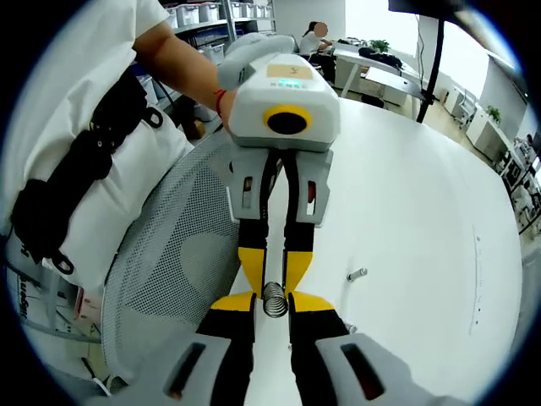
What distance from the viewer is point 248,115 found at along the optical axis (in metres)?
0.094

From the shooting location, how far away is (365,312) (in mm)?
226

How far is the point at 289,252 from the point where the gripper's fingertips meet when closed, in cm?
3.1

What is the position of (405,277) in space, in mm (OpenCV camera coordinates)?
(240, 125, 242)

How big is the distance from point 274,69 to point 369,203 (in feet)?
1.054

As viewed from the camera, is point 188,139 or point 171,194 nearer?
point 171,194

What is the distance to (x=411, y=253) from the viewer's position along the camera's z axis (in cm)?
26.2

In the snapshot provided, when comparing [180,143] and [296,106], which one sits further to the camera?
[180,143]

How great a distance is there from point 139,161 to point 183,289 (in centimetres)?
20.1

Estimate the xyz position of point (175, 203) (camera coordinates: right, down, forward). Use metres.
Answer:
(-0.148, -0.009, 0.240)

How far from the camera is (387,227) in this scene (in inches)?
11.63

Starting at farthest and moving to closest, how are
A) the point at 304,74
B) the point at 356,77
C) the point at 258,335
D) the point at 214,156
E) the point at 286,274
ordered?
the point at 356,77 → the point at 214,156 → the point at 258,335 → the point at 286,274 → the point at 304,74

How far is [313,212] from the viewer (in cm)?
14.2

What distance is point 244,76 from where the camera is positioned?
0.090m

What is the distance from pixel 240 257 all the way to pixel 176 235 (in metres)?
0.161

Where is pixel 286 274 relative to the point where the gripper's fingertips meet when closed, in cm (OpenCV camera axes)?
(0.7, -0.9, 1.2)

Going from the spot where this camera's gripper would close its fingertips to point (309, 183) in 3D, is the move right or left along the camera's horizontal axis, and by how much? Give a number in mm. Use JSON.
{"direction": "right", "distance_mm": 25}

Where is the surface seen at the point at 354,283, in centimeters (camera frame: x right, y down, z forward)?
(13.3, 12.2, 25.4)

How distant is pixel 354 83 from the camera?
202.8 cm

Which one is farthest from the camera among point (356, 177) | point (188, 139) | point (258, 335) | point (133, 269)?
point (188, 139)

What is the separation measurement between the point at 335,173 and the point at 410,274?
26.5 centimetres

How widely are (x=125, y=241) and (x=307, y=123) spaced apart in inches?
9.82

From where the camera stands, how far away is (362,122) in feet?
1.558

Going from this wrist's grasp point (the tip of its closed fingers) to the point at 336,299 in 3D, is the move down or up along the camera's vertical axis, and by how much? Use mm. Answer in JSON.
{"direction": "down", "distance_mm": 82}

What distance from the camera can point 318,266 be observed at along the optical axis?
0.278 m

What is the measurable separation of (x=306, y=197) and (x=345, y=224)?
0.669 feet

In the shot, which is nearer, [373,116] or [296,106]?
[296,106]
